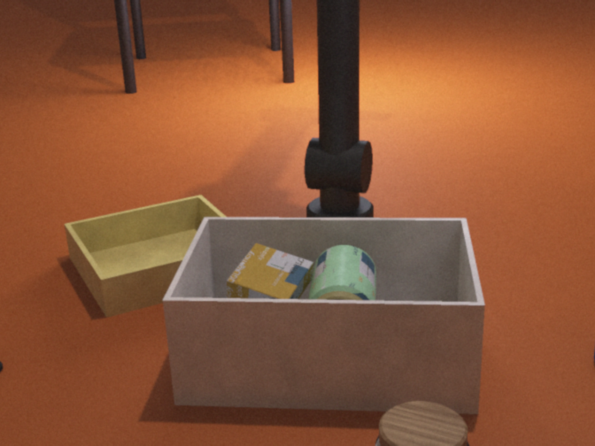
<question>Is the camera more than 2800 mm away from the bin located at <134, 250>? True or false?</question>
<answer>false</answer>
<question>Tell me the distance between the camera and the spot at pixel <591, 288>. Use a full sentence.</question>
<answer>The estimated depth of the spot at pixel <591, 288> from the camera is 1036 mm.</answer>
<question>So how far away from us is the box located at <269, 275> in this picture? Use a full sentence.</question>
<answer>The box located at <269, 275> appears at a camera distance of 881 mm.</answer>
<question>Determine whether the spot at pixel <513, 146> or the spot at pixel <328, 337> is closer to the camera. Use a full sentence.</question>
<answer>For the spot at pixel <513, 146> versus the spot at pixel <328, 337>, closer to the camera is the spot at pixel <328, 337>.</answer>
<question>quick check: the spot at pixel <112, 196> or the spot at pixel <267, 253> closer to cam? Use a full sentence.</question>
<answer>Comparing the spot at pixel <112, 196> with the spot at pixel <267, 253>, the nearer to the camera is the spot at pixel <267, 253>.</answer>
